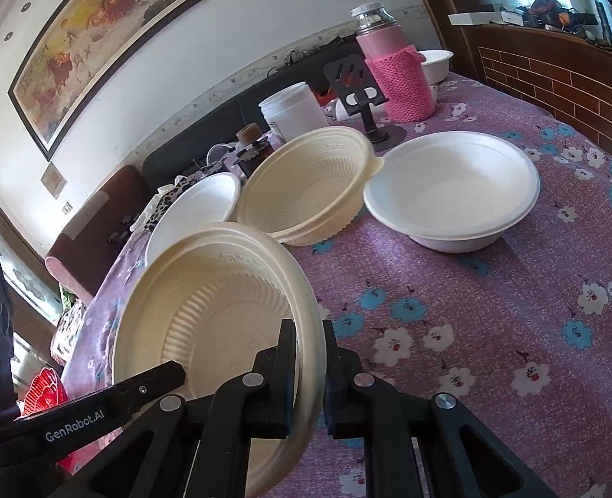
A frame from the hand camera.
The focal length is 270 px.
(1) Please compare the knitted sleeve at (395, 75) and the spot at pixel (235, 39) and say which is nearer to the camera.
Solution: the knitted sleeve at (395, 75)
(2) What's the range from the camera to the spot at pixel (385, 76)?
Solution: approx. 29.3 cm
(3) Identify whichever of the spot at pixel (164, 161) and the black phone stand at (356, 82) lies farther from the camera.
Solution: the spot at pixel (164, 161)
(4) depth of the spot at pixel (149, 162) relative to the spot at pixel (387, 231), how much more
Solution: approx. 127.8 cm
(5) Next, the distance between the spot at pixel (183, 141) and the black phone stand at (356, 82).
Solution: approx. 145.3 cm
(6) Depth estimate for the spot at pixel (107, 157), please.
Solution: approx. 157.4 cm
